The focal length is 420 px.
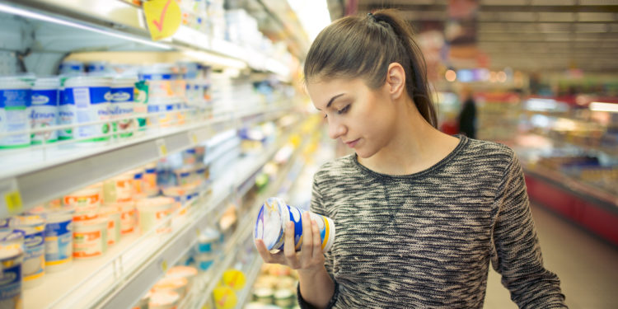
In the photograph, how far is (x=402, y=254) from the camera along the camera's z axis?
43.9 inches

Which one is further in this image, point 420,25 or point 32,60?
point 420,25

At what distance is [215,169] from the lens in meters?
2.58

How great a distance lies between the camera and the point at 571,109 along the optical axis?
22.0ft

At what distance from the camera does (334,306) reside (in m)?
1.27

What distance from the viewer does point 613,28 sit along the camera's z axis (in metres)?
11.3

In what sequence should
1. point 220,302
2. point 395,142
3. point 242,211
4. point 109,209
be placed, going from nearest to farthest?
point 395,142 < point 109,209 < point 220,302 < point 242,211

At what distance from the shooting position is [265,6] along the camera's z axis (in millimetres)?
2662

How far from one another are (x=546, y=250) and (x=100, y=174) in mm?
4790

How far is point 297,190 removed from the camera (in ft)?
16.5

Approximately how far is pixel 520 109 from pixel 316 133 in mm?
5063

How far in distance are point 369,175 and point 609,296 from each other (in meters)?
3.46

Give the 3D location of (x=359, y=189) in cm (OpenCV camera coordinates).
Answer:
(15, 10, 122)

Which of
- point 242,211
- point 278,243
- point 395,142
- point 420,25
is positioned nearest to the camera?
point 278,243

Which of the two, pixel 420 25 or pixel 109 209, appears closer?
pixel 109 209

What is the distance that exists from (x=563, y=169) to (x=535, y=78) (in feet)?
44.5

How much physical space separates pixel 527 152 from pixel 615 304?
4622 millimetres

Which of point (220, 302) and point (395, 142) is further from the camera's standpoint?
point (220, 302)

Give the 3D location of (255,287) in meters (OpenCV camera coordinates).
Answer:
(-0.34, 0.86, 2.73)

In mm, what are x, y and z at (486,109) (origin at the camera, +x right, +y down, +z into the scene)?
(4766, -1217, 11398)

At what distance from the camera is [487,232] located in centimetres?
111

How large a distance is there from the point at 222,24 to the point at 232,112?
1.69 ft

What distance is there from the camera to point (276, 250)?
1.02 meters
